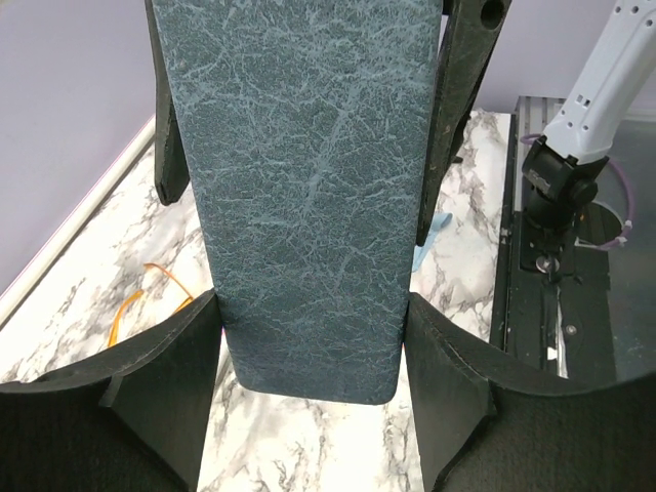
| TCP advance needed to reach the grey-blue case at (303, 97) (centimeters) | 1.0 |
